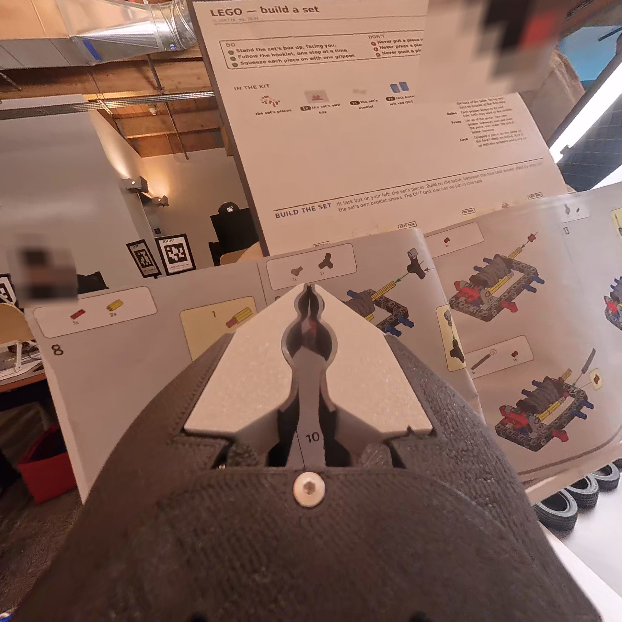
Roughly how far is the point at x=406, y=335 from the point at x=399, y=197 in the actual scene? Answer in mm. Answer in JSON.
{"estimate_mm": 114}
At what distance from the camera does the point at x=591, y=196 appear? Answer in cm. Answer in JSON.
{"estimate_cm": 23.9}
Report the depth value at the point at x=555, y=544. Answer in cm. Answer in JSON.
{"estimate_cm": 27.1}
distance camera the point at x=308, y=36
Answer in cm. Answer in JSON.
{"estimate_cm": 22.6}
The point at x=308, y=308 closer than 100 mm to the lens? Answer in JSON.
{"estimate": false}
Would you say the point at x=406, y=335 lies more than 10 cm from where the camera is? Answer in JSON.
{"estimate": true}
